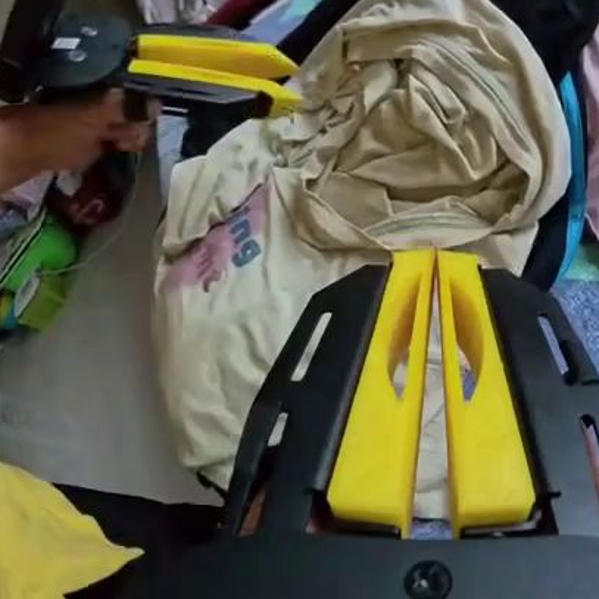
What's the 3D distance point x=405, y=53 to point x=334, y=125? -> ~0.087 m
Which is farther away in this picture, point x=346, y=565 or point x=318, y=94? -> point x=318, y=94
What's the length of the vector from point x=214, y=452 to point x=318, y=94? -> ~0.325 m
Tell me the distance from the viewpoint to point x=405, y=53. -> ~0.280 m
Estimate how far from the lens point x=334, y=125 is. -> ~0.338 m
